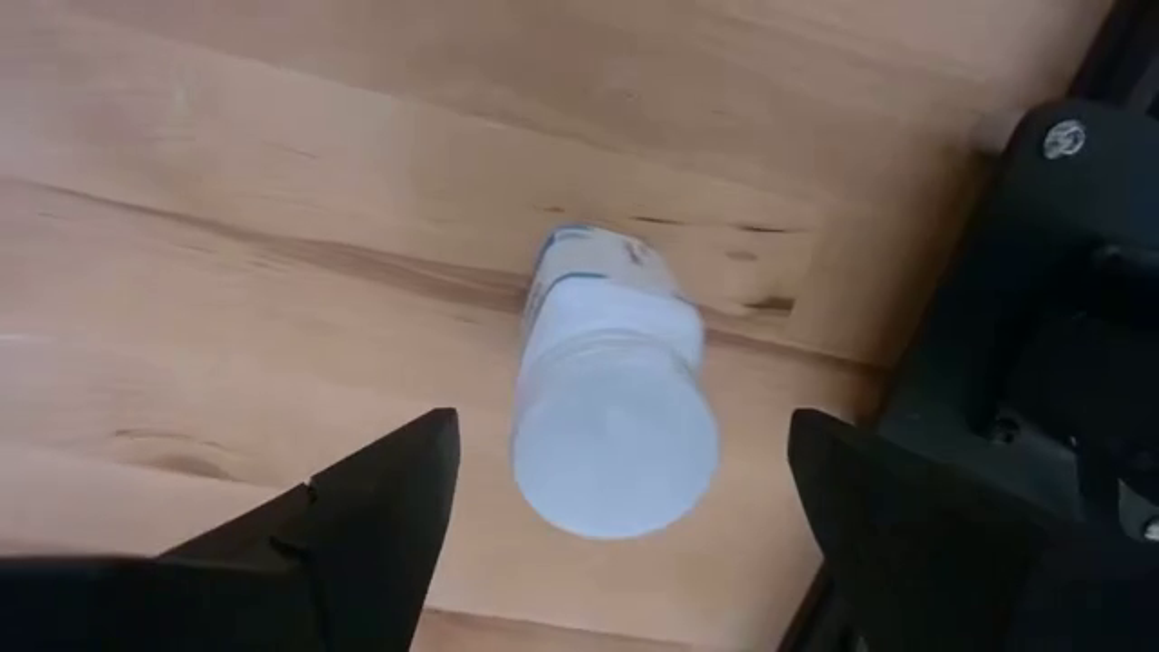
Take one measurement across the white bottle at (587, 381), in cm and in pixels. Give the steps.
Actual span ~ 3.4 cm
Opposite edges: (519, 375), (700, 391)
Span in pixels = sqrt((700 - 519)**2 + (391 - 375)**2) = 182 px
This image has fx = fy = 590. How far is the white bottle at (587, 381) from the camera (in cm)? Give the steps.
Depth = focal length * actual span / span in pixels = 590 * 3.4 / 182 = 11.0 cm
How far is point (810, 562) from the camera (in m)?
0.234
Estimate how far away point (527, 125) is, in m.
0.166
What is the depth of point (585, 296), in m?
0.119
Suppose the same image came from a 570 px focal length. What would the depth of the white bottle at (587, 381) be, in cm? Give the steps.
Depth = focal length * actual span / span in pixels = 570 * 3.4 / 182 = 10.6 cm
